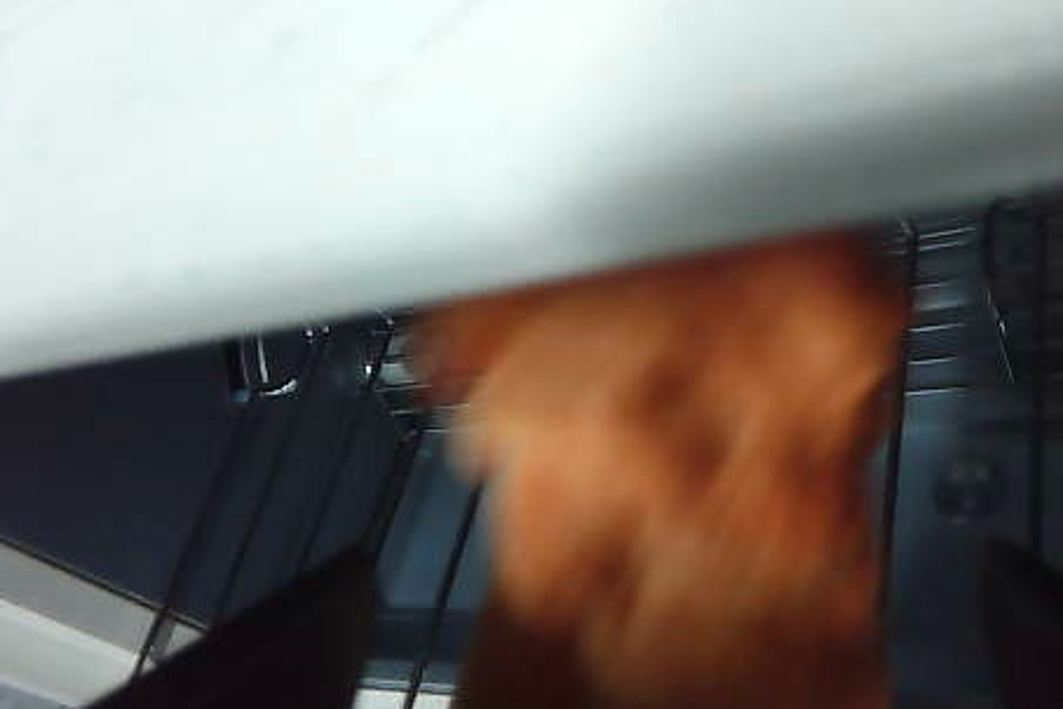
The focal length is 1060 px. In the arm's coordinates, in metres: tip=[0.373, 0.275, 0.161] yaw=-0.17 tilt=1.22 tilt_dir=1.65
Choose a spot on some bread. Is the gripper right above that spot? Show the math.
Bread: pixel (679, 466)
Going straight down, the gripper lands at: (684, 577)
Gap right in the picture ~ 0.017 m
Gap up in the picture ~ -0.007 m, ignoring height (the point only appears above the landing spot because of the viewpoint)
Picture right, in the arm's axes = (cos(yaw), sin(yaw)) = (cos(-0.17), sin(-0.17)) = (0.986, -0.169)
Picture up, in the arm's axes = (-sin(yaw), cos(yaw)) = (0.169, 0.986)
Move = gap right * picture right + gap up * picture up = 0.017 * (0.986, -0.169) + (-0.007) * (0.169, 0.986) = (0.016, -0.010) m
Target = tip + move = (0.373, 0.275) + (0.016, -0.010) = (0.389, 0.265) m
Distance to move = sqrt(0.016**2 + (-0.010)**2) = 0.019 m
Lined up (within 0.02 m)? 0.019 < 0.02, so yes
